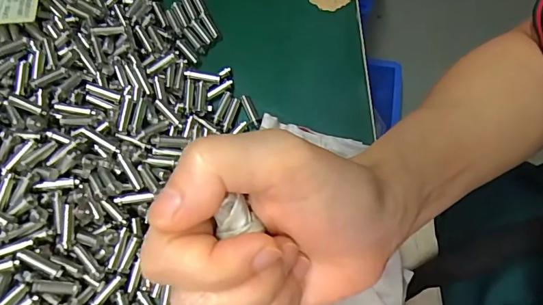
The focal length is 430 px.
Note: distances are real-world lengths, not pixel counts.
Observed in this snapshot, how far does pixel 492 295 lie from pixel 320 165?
0.260 metres

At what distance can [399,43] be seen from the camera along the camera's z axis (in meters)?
1.421

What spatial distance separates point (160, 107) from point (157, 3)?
8.3cm

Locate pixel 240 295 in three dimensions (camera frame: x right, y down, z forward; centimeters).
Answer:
(-1.0, 4.6, 13.9)

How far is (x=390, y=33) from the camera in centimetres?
137.5

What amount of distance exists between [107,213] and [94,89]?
6.8 cm

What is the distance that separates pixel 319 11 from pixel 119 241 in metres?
0.181

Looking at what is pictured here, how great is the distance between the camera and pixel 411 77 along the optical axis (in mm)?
1538

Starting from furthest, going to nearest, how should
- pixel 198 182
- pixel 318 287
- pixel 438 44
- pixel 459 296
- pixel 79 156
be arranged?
pixel 438 44 > pixel 459 296 > pixel 79 156 > pixel 318 287 > pixel 198 182

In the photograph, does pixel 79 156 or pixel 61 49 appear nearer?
pixel 79 156

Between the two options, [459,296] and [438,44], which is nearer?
[459,296]

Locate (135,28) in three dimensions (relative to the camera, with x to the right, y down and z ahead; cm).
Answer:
(-8.3, -7.6, 26.4)

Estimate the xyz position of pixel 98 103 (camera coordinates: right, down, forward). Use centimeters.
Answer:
(-9.4, -2.7, 23.6)

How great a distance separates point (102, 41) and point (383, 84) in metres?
0.888

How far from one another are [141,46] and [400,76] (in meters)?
0.862

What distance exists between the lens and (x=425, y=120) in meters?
0.209

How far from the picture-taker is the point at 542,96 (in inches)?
10.12

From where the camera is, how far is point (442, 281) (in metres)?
0.373

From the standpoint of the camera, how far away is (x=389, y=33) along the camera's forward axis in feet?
4.503

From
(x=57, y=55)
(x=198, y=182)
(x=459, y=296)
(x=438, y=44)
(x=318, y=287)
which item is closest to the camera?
(x=198, y=182)

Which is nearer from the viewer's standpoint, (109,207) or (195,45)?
(109,207)

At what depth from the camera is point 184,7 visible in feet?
0.906

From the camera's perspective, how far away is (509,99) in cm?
24.4
